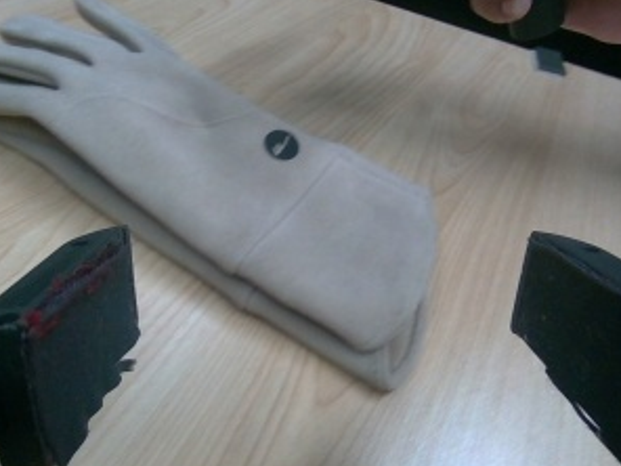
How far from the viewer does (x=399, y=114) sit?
0.28 m

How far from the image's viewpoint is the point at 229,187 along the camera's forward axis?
176 mm

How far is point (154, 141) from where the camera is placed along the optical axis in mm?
179

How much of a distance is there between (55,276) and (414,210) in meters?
0.14

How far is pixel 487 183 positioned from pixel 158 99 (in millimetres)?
172

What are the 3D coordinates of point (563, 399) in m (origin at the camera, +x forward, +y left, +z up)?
(0.163, -0.088, -0.058)

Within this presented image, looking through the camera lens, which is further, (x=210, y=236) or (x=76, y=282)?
(x=210, y=236)

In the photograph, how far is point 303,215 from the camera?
0.17 metres

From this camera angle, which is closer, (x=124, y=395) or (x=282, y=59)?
(x=124, y=395)

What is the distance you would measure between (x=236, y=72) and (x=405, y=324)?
7.95 inches

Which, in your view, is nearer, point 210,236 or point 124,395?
point 124,395

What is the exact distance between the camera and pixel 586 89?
0.35 meters

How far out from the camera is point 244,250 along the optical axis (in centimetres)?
16.4

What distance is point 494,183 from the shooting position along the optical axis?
0.25 metres

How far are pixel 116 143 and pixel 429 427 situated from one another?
0.507 ft

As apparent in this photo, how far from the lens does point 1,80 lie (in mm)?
200

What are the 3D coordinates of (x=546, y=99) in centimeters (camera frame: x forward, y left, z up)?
(33.0, -16.6, 9.4)

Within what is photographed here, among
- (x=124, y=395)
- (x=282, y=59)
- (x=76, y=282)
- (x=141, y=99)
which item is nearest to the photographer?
(x=76, y=282)

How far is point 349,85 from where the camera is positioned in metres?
0.30

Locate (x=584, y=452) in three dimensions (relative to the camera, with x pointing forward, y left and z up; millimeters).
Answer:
(151, -88, -71)

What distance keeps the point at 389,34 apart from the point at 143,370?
32.6cm

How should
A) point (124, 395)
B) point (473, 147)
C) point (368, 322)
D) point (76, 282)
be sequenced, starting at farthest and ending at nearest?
point (473, 147), point (368, 322), point (124, 395), point (76, 282)

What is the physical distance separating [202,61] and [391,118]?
0.13 metres
